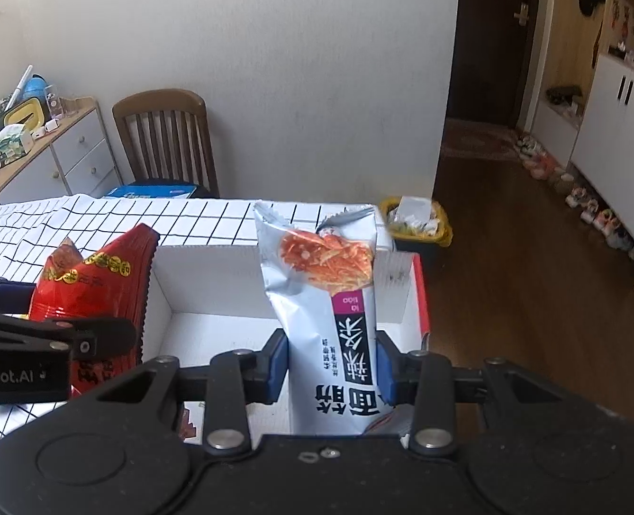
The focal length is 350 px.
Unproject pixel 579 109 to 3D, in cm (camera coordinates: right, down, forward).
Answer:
(168.6, -96.5, 166.8)

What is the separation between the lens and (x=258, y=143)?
1170 mm

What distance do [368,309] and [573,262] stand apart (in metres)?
1.780

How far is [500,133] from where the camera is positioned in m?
2.361

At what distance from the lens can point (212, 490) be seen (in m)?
0.044

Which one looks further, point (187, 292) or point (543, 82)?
point (543, 82)

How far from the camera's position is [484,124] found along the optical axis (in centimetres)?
244.7

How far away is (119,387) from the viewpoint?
0.239 ft

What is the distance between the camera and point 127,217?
1.780ft

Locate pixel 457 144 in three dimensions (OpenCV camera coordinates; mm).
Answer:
(959, -774, 2197)

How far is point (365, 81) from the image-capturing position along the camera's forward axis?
99.3 centimetres

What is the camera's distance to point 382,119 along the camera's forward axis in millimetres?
1078

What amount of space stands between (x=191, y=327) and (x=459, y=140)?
7.784 feet

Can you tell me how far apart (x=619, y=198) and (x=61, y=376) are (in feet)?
6.985

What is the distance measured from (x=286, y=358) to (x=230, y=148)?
46.73 inches

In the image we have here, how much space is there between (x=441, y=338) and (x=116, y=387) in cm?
123.3

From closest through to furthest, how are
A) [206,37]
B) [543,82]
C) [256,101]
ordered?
[206,37] < [256,101] < [543,82]

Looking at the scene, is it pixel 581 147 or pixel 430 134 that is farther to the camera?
pixel 581 147

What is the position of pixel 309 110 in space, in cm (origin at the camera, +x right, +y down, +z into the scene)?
(-2.8, -47.5, 107.8)

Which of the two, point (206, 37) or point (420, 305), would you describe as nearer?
point (420, 305)

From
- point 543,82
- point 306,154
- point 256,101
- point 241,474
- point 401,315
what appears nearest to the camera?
point 241,474

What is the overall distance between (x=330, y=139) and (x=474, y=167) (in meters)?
1.305

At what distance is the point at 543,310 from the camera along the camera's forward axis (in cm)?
121.9
